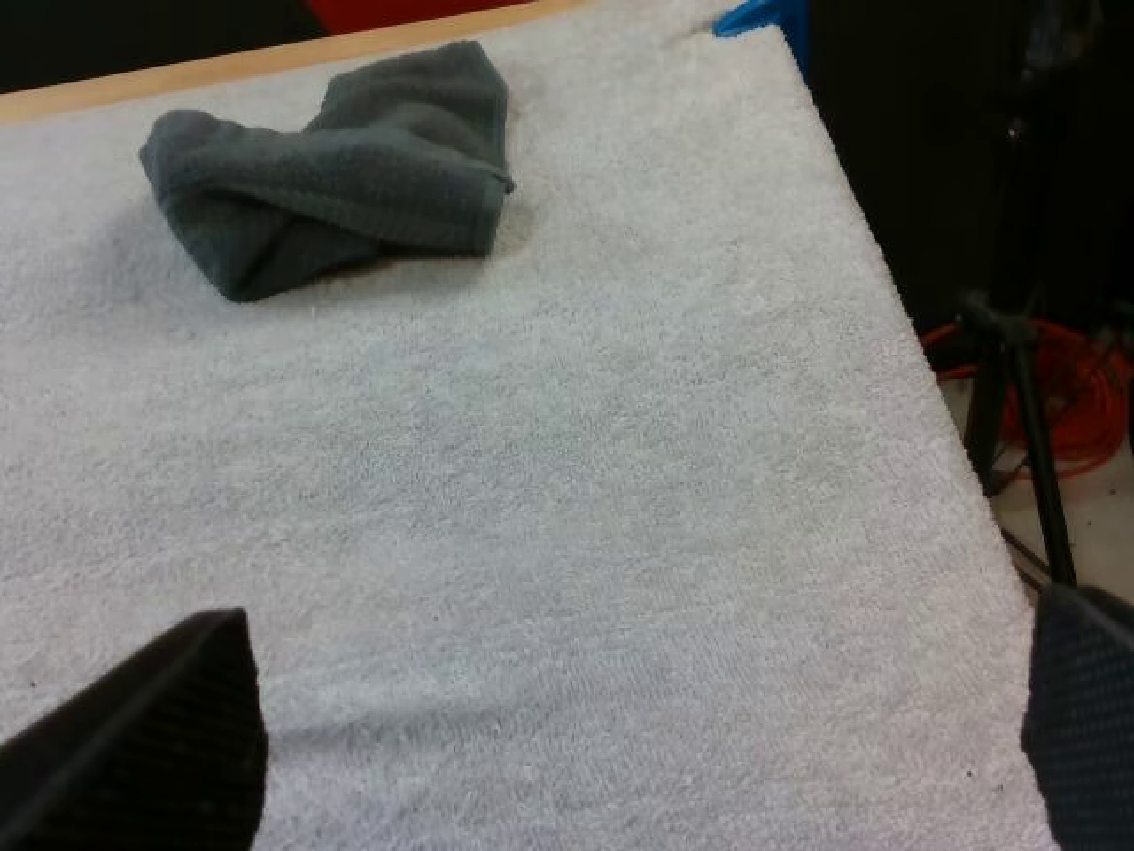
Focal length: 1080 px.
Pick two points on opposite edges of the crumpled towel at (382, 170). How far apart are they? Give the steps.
True size ≈ 17.7 cm
Opposite edges: (166, 223), (505, 140)
Size in the image = sqrt((505 - 166)^2 + (223 - 140)^2) = 349 px
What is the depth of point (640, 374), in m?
0.452
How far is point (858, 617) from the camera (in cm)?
36.1
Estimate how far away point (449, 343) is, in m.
0.481
